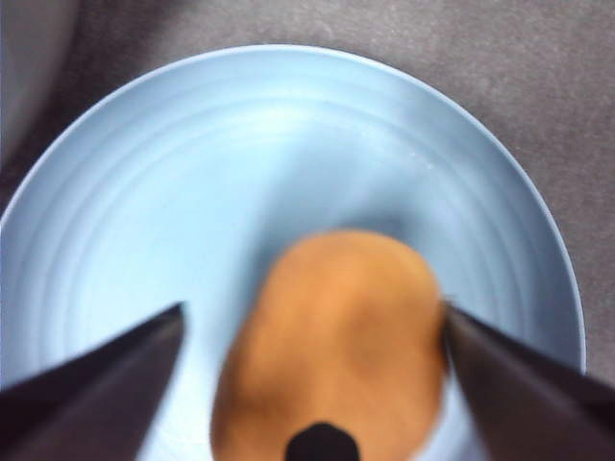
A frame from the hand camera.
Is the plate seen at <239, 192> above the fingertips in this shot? Yes
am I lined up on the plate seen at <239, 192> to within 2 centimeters No
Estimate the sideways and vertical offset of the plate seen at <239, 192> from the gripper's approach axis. Left 2.9 centimeters / up 2.5 centimeters
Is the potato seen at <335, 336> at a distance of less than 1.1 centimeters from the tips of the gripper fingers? No
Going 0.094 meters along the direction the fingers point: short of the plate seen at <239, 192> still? No
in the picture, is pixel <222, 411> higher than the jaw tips No
